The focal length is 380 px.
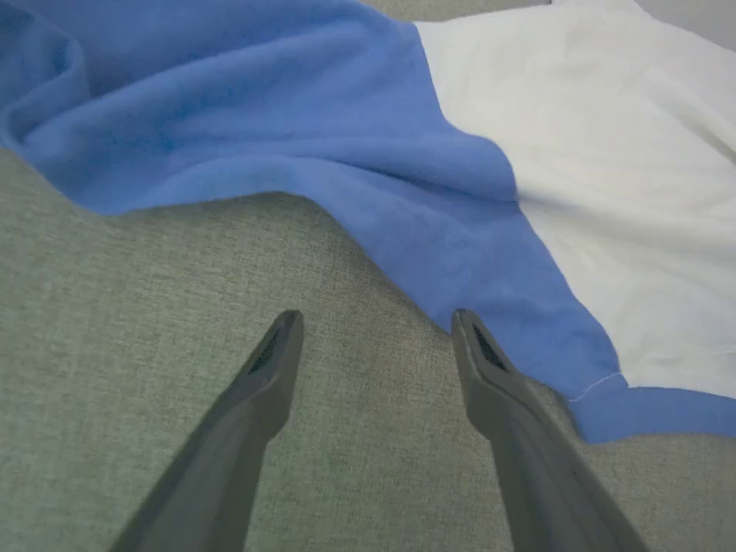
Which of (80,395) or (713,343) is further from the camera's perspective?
(713,343)

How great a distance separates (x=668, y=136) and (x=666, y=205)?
6.4 centimetres

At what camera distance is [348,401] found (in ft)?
0.426

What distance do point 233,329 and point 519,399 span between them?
0.090 m

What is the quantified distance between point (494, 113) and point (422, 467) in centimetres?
15.6

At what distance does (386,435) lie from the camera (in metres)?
0.131

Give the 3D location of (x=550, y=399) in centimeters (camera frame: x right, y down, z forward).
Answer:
(7.3, 4.9, 14.7)

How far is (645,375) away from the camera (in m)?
0.159

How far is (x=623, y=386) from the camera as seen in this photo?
0.504 ft

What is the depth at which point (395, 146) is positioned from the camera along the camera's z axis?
0.134 meters

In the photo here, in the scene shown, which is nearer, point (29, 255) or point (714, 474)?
point (29, 255)

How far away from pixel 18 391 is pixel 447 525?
13.8 cm

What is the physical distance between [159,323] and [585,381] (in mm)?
156

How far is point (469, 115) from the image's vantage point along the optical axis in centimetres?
16.9

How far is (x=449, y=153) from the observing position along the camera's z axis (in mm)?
140

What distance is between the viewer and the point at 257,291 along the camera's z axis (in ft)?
0.424

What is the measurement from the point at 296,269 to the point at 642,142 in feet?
0.688

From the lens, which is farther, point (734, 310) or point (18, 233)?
point (734, 310)

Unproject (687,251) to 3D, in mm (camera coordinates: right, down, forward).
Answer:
(164, -13, 181)

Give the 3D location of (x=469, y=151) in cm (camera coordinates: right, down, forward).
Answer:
(3.9, -4.8, 14.2)

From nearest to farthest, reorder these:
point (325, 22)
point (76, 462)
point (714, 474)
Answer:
point (76, 462) < point (325, 22) < point (714, 474)

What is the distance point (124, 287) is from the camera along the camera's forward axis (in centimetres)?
12.0

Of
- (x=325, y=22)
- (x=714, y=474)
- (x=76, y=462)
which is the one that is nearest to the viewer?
(x=76, y=462)
